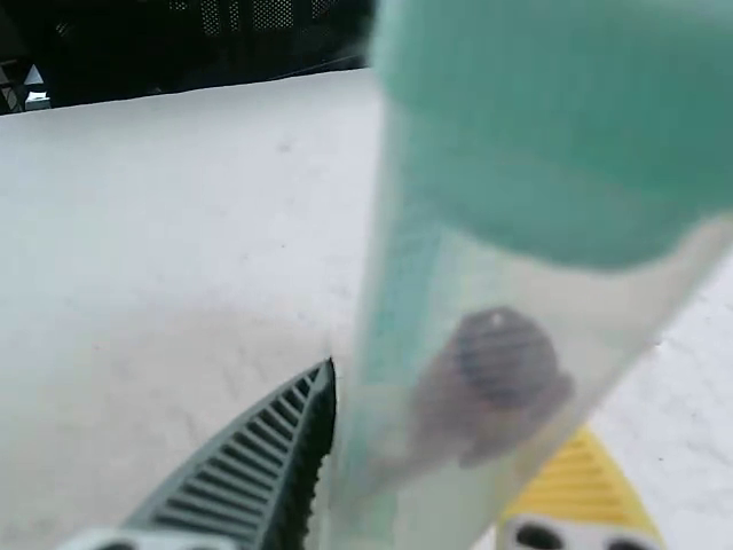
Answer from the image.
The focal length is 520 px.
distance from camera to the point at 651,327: 26.9 centimeters
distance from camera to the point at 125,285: 28.8 centimeters
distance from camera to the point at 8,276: 28.7 centimeters
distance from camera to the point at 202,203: 33.8 centimeters
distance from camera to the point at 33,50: 54.4 centimeters
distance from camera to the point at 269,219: 33.1 centimeters
